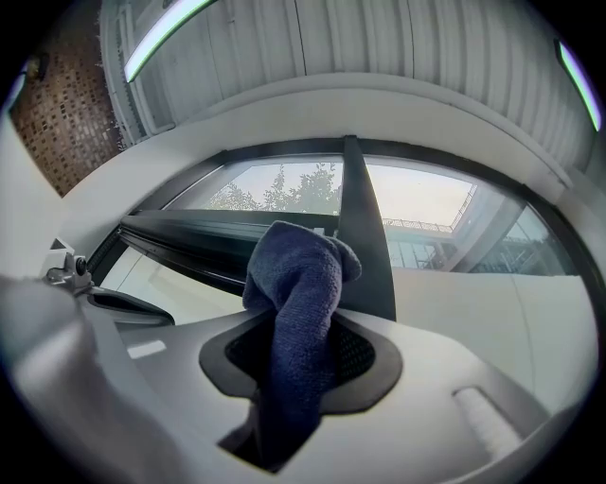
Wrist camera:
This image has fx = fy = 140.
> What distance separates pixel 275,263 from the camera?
Looks like 9.9 cm.
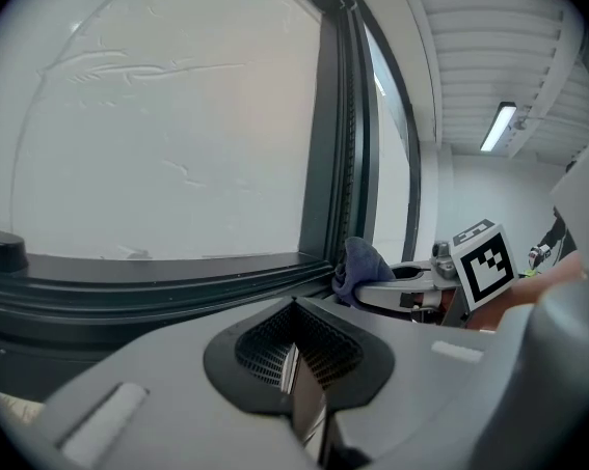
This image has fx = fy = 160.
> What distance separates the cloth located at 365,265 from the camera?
Looks like 18.4 cm.
